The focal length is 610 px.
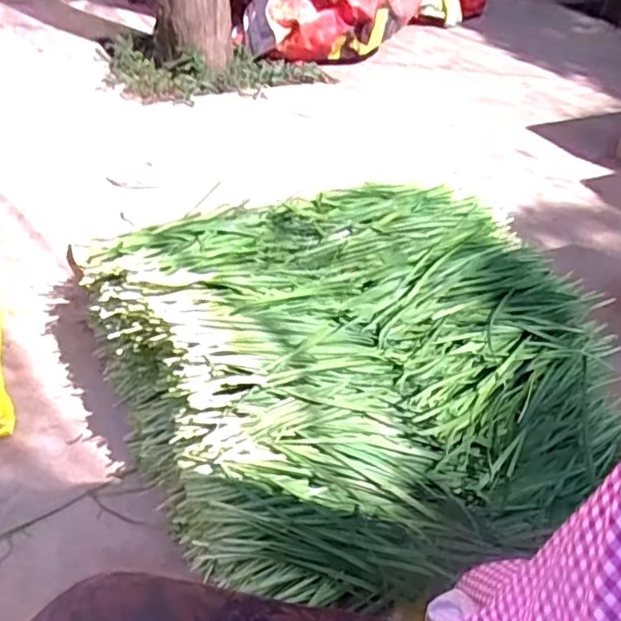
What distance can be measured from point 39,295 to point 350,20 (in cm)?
120.0

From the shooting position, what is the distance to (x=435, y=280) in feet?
2.928

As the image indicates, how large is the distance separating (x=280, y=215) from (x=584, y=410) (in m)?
0.543

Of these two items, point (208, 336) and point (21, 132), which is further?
point (21, 132)

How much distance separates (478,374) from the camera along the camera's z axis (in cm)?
76.6

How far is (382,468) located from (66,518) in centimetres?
43.1

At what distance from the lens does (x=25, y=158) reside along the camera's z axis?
5.121 feet

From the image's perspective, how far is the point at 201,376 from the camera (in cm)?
65.8

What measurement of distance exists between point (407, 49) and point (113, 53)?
986 mm

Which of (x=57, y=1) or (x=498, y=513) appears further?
(x=57, y=1)

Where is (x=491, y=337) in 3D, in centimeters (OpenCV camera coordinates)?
(24.6, 3.8, 80.9)

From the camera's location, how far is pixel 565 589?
0.212 meters

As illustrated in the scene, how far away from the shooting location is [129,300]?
2.595 feet

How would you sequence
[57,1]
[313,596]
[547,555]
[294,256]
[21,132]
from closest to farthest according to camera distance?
[547,555] → [313,596] → [294,256] → [21,132] → [57,1]

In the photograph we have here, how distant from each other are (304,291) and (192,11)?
121.7 cm

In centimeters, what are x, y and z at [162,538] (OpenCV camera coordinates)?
(-18.8, 29.2, 76.8)

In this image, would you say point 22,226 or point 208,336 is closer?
point 208,336

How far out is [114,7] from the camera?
226.3 cm

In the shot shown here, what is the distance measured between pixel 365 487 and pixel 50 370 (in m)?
0.606

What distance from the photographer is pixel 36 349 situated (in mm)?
1060

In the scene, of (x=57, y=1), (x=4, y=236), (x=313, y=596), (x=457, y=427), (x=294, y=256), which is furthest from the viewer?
(x=57, y=1)

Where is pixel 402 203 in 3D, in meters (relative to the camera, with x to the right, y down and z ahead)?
(0.153, -0.172, 1.016)

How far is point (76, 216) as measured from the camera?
4.421ft
